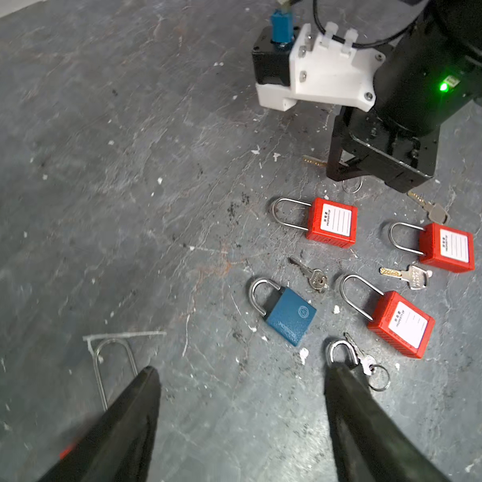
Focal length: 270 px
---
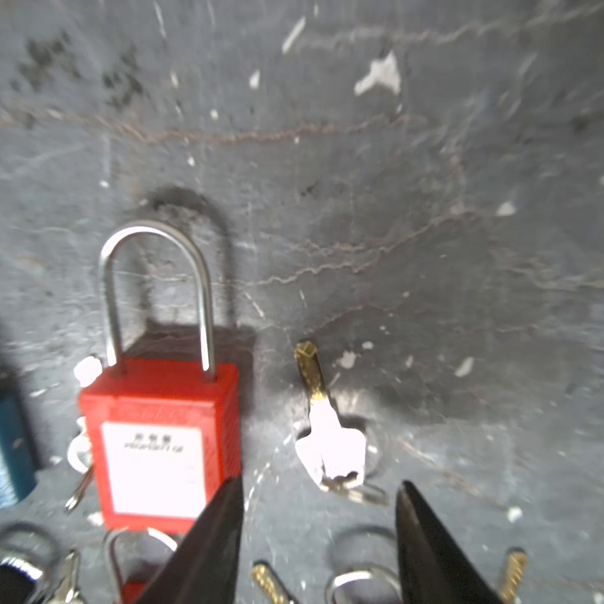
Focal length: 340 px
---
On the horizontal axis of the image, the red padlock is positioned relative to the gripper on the left.
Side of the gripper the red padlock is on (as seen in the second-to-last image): right
